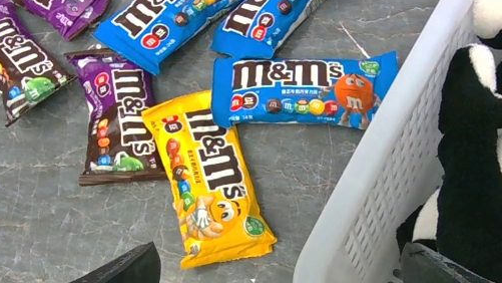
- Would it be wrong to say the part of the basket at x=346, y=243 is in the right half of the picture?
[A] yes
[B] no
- B
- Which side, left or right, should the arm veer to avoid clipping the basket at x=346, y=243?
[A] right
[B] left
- B
